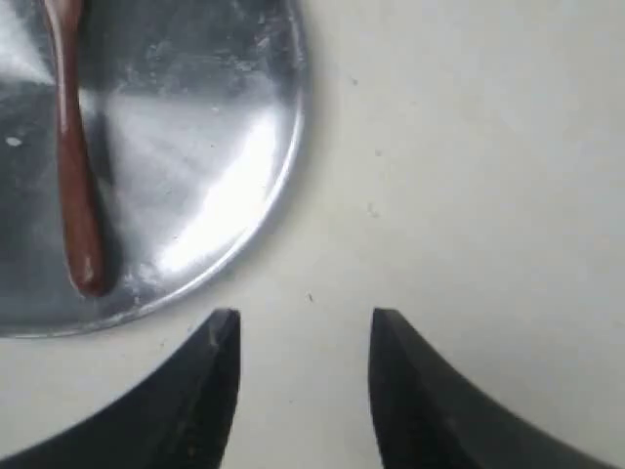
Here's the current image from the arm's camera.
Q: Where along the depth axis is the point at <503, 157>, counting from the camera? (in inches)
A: The point at <503, 157> sits about 11.1 in away.
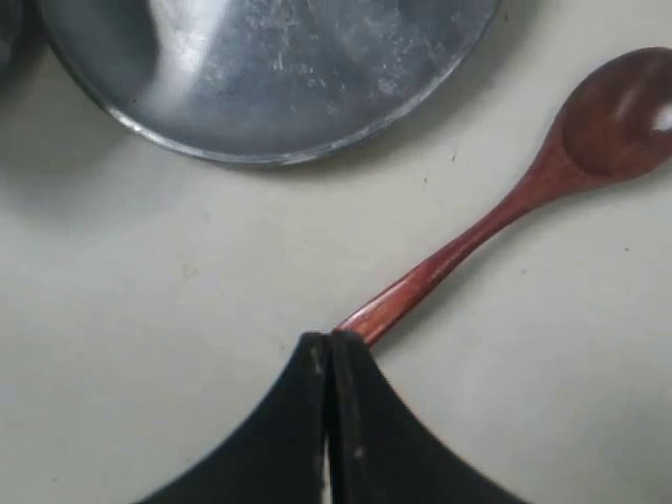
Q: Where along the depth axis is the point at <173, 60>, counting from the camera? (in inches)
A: The point at <173, 60> sits about 8.6 in away.
